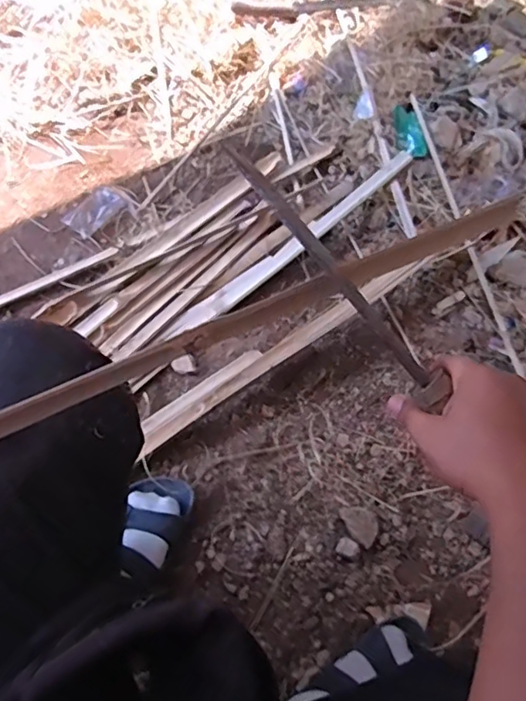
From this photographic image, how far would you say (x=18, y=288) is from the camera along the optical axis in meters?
0.979

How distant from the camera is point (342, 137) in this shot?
3.600ft

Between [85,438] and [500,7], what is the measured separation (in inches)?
53.93

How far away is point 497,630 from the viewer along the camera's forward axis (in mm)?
305

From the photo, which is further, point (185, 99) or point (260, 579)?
point (185, 99)

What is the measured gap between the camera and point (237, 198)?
1.025 meters

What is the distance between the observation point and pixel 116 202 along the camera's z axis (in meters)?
1.038

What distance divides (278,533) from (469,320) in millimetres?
471

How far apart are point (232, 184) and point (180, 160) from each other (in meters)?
0.146

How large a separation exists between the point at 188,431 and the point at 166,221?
1.299 feet

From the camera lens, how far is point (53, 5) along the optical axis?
1.191 m

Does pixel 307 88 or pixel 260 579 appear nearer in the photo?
pixel 260 579

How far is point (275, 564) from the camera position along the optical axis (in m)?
0.769

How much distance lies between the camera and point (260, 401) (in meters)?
0.872

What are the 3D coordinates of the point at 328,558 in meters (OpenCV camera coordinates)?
(0.091, 0.288, 0.769)

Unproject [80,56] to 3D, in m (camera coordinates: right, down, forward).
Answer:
(-0.367, -0.592, 1.174)

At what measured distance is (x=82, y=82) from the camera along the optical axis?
1176 mm

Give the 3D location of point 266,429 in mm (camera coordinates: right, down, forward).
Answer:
(6, 120, 850)

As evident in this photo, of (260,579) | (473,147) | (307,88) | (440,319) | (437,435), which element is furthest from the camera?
(307,88)

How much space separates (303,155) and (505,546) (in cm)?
91.3

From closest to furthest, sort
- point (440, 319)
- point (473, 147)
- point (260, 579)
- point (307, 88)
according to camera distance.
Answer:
point (260, 579), point (440, 319), point (473, 147), point (307, 88)

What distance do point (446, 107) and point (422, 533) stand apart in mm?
790

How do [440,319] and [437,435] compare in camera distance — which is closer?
[437,435]
